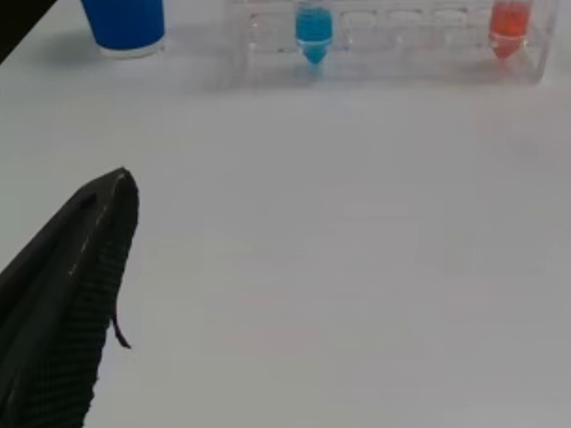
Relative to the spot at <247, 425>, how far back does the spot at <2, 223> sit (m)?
approximately 0.108 m
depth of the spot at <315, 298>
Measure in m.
approximately 0.303 m
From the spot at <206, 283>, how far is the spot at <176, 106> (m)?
approximately 0.182 m
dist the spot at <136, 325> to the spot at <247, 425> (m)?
approximately 0.079 m
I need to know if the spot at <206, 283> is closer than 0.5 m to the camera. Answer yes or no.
yes
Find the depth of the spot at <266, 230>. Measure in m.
approximately 0.342 m
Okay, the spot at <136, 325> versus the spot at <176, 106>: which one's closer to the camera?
the spot at <136, 325>
